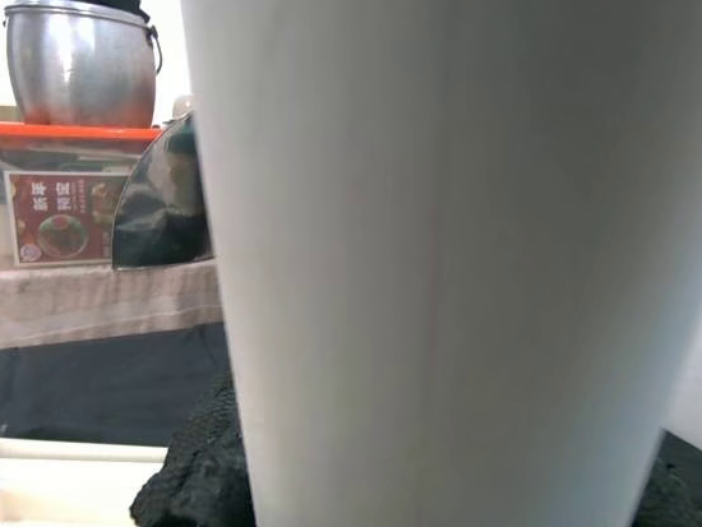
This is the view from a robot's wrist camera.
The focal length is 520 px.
From the camera's viewpoint, is the spot at pixel (4, 490) closer in than the leg at (448, 278)? True or false?
False.
Need depth of the spot at pixel (559, 461) from the camera.
About 8.2 centimetres.
Estimate depth: the spot at pixel (358, 124).
About 6.6 centimetres.
Estimate depth: the spot at pixel (98, 327).
About 101.5 centimetres.
Which sits in front relative to the camera, the spot at pixel (299, 338) or the spot at pixel (121, 169)?
The spot at pixel (299, 338).
What is the Euclidean distance between the spot at pixel (121, 169) and the leg at (448, 278)?
About 105.8 centimetres.
I want to know how far the spot at pixel (447, 144) is from the camera.
About 6.5 centimetres.
